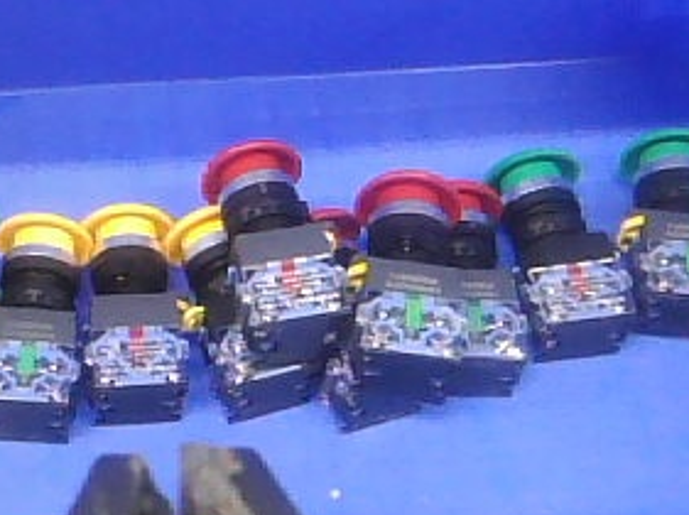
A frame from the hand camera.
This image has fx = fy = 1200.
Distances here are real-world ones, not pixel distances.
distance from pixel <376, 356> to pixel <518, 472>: 75mm.
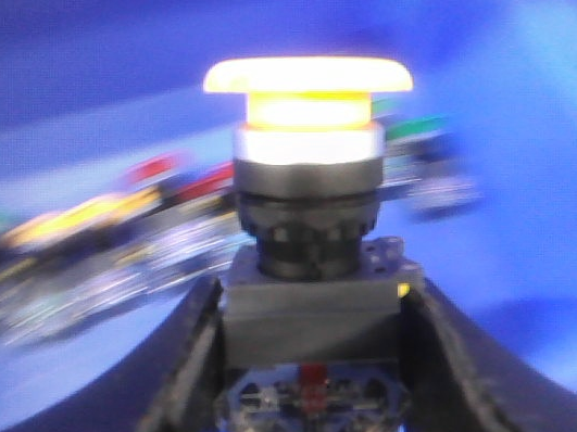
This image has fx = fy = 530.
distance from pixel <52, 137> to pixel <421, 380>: 416mm.
